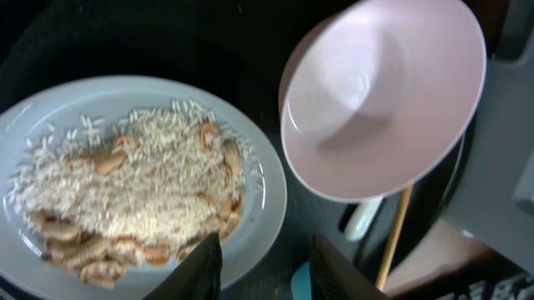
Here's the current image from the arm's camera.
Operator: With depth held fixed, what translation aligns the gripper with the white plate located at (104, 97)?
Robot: 9 cm left, 3 cm up
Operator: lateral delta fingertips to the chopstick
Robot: 12 cm right
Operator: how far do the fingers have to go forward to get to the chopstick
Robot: 12 cm
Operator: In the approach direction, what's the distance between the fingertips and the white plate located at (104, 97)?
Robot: 7 cm
